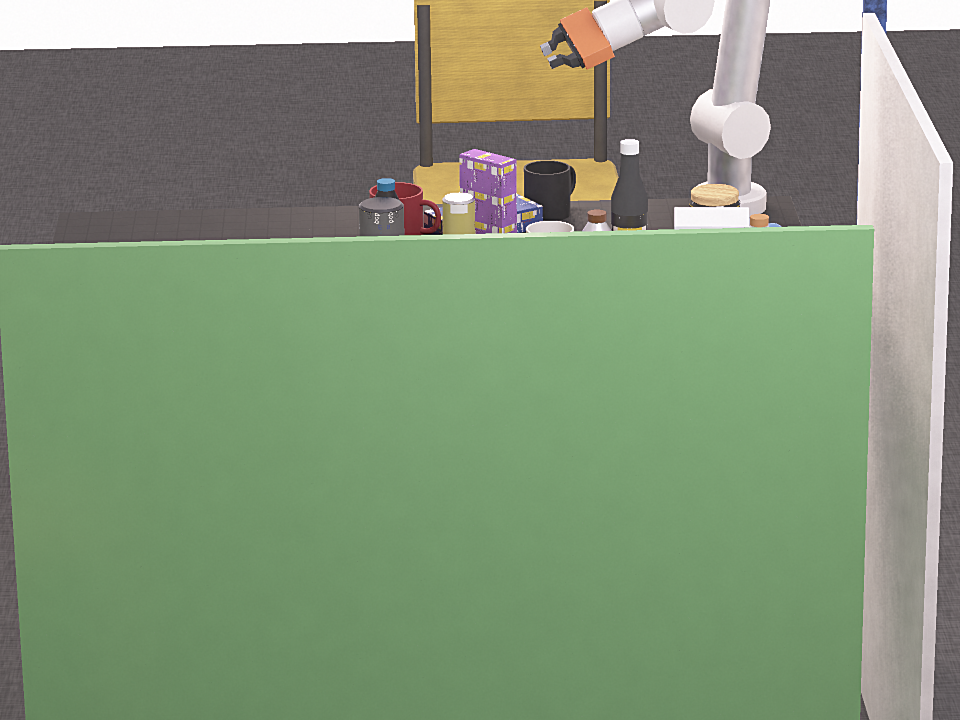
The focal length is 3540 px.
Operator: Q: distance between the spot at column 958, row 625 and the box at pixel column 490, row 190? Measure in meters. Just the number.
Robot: 1.4
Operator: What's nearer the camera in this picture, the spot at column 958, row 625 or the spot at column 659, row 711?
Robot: spot at column 659, row 711
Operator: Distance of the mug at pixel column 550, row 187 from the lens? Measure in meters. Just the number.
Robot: 6.1
